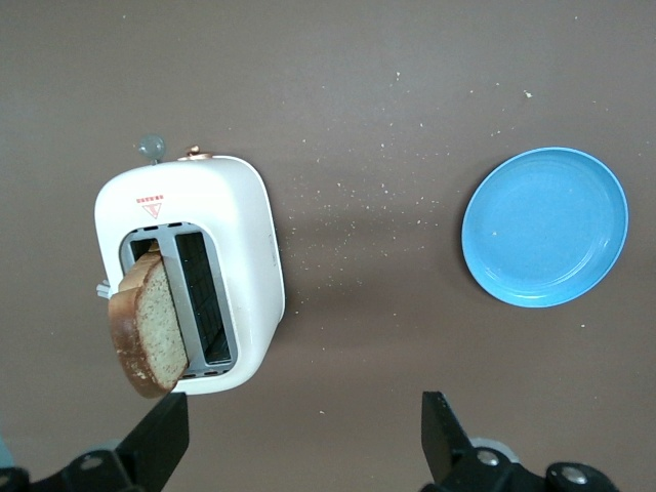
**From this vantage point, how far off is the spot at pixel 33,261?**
520 mm.

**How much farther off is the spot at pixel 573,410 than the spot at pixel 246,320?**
201 mm.

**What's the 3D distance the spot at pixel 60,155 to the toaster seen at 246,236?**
305 mm.

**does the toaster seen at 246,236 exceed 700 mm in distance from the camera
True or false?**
False.

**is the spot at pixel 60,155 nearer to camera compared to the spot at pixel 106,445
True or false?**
True.

